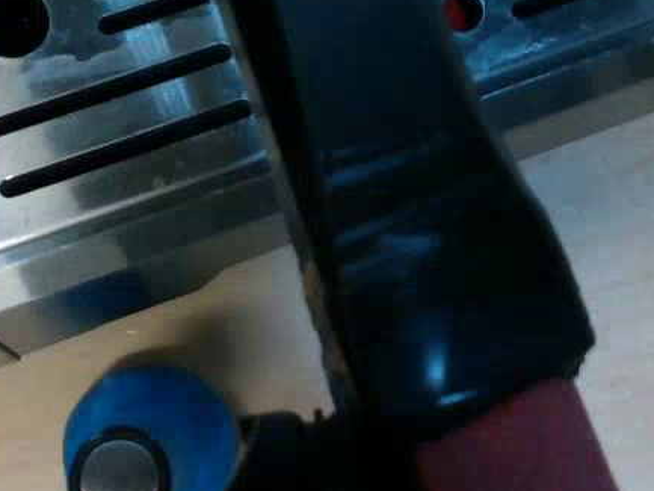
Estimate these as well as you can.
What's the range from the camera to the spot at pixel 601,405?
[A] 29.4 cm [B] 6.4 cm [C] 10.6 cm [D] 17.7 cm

[A]

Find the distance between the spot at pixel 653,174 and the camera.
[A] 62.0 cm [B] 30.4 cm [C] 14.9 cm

[B]

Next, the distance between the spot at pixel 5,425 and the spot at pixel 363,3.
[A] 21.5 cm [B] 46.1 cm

[A]

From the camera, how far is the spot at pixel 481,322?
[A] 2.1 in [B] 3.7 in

[B]

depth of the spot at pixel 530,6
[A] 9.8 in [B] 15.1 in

[A]

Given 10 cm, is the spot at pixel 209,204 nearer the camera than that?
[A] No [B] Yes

[A]

